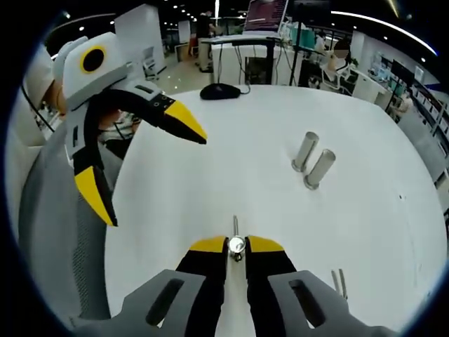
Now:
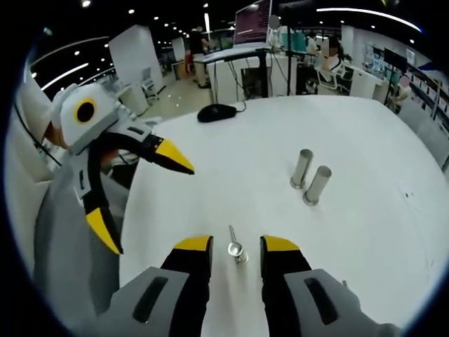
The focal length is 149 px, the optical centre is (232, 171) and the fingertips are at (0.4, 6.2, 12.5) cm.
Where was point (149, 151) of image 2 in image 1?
[156, 112]
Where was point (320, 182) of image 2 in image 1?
[323, 165]
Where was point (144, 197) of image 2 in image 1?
[139, 169]
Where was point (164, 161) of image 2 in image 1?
[172, 125]
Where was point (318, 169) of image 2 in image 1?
[323, 152]
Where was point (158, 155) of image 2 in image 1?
[166, 116]
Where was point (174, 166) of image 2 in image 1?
[182, 133]
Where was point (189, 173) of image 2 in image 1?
[199, 142]
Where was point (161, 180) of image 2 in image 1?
[158, 153]
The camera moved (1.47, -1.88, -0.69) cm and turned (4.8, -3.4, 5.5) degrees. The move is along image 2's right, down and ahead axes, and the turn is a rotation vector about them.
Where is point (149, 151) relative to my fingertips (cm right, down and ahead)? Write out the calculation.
In image 1: (156, 112)
Lens distortion: too large to triangulate
Estimated depth ≈ 14.0 cm
Right of the camera ≈ -8.8 cm
Down from the camera ≈ -2.1 cm
Offset = (right, down, depth) - fingertips = (-8.8, -2.1, 14.0) - (0.4, 6.2, 12.5) = (-9.2, -8.3, 1.5) cm
Would closing now pinch that exact spot? no
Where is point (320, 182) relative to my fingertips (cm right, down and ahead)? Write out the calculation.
In image 1: (323, 165)
Lens distortion: too large to triangulate
Estimated depth ≈ 16.0 cm
Right of the camera ≈ 10.8 cm
Down from the camera ≈ 1.3 cm
Offset = (right, down, depth) - fingertips = (10.8, 1.3, 16.0) - (0.4, 6.2, 12.5) = (10.4, -4.9, 3.5) cm
Would closing now pinch that exact spot? no
